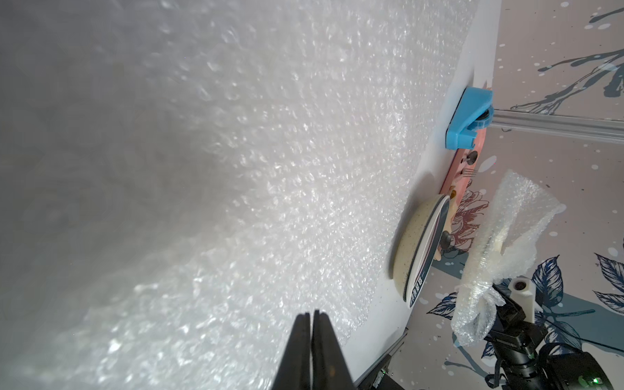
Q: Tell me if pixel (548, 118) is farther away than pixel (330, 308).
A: yes
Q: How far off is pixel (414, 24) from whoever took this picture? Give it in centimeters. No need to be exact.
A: 18
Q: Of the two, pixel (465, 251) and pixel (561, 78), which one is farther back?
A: pixel (465, 251)
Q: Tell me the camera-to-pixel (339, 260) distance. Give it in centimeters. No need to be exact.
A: 20
